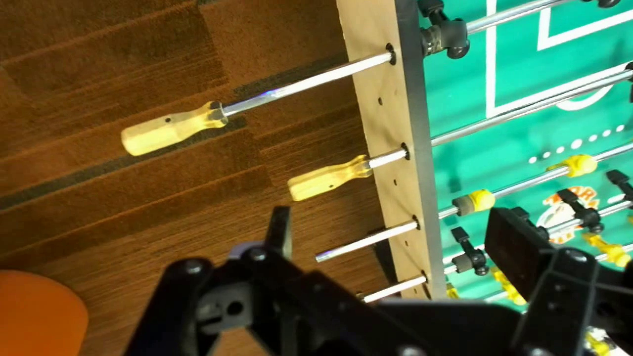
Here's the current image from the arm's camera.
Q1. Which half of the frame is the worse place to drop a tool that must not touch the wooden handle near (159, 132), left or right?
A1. left

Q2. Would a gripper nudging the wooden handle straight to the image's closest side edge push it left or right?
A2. left

